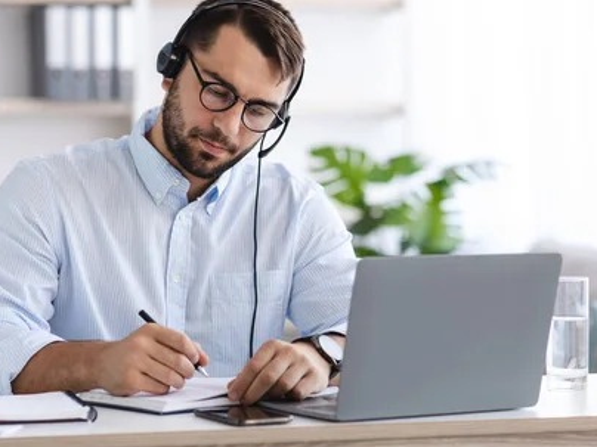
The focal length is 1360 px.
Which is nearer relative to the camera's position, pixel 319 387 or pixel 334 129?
pixel 319 387

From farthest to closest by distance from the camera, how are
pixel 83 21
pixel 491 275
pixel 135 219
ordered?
pixel 83 21
pixel 135 219
pixel 491 275

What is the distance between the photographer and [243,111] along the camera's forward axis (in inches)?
81.1

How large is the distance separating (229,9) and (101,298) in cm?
50

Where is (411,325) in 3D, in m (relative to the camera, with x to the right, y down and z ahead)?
(0.13, 0.12, 1.55)

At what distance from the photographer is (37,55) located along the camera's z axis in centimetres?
426

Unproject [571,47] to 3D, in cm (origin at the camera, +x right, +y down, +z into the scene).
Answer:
(82, -53, 409)

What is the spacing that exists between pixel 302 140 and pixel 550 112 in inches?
35.7

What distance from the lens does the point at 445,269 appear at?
5.10 feet

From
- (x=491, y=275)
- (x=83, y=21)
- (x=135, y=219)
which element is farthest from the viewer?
(x=83, y=21)

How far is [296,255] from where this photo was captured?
2.26 metres

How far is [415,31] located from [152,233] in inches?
107

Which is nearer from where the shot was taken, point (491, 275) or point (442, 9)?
point (491, 275)

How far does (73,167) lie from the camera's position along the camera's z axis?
7.10 ft

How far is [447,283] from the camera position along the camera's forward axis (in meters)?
1.56

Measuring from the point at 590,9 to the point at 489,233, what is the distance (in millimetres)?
915

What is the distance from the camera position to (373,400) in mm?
1555

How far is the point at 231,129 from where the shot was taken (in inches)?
81.3

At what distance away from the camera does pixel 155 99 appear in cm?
449

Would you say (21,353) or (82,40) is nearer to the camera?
(21,353)

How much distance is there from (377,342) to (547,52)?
286cm

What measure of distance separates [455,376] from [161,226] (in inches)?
28.7

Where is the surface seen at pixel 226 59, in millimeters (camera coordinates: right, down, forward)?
(-108, -247, 2041)
